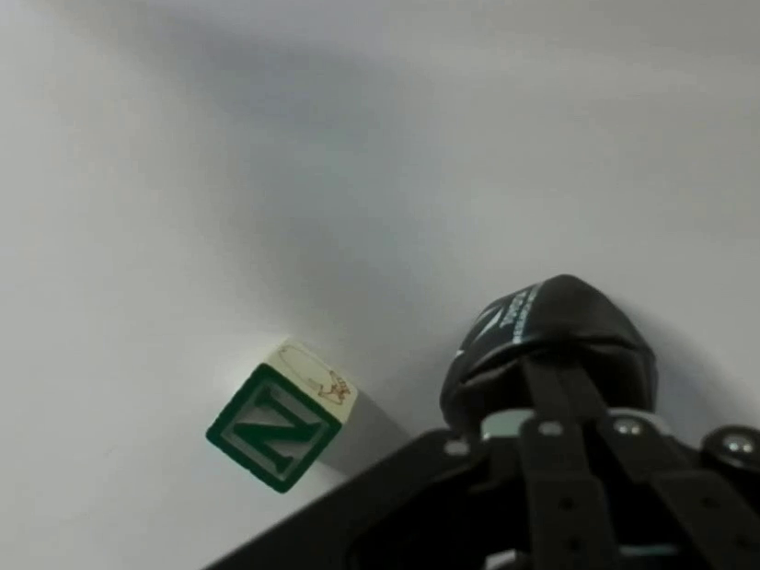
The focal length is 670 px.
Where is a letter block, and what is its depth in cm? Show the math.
Position in the image: (275, 427)
Opposite edges: (244, 467), (325, 364)
Size in pixels = √((325 − 244)² + (467 − 364)²) = 131 px
Actual size ≈ 3.8 cm
Depth = focal length × actual size / size in pixels = 670 × 3.8 / 131 = 19.4 cm
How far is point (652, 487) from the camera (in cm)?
10.2
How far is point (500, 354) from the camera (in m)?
0.168
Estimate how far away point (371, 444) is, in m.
0.224
